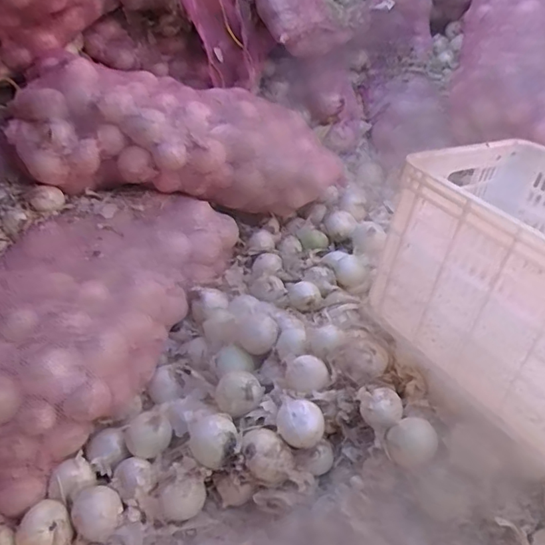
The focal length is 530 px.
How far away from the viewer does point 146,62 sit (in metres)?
1.412

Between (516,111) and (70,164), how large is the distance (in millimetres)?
1047

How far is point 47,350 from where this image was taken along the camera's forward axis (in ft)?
2.864

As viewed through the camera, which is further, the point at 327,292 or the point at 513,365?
the point at 327,292

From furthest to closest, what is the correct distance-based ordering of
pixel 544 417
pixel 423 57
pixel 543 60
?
1. pixel 423 57
2. pixel 543 60
3. pixel 544 417

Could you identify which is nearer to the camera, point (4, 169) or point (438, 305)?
point (438, 305)

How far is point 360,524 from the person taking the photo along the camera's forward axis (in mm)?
836

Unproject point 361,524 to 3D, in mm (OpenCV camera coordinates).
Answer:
(141, 397, 837)

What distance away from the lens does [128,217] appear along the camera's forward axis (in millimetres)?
1148

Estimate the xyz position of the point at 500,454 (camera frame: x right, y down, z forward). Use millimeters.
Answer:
(349, 279, 808)

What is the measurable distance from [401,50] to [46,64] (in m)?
1.077

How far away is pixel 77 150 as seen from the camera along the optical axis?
110.7cm

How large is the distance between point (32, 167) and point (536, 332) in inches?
39.51

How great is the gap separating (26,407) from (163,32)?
1207 millimetres

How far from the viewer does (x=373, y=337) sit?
0.999 meters

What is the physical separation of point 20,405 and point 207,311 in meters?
0.399

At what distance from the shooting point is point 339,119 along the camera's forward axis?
5.249 feet

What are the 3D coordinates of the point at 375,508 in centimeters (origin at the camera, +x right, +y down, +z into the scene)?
(16.3, 37.4, 84.2)

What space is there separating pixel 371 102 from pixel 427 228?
0.989 m

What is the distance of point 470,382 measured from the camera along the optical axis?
0.807 metres

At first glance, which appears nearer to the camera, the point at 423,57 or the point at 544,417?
the point at 544,417

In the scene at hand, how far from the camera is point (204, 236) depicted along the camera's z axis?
1.213 m

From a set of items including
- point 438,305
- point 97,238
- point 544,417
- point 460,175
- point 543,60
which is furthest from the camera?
point 543,60
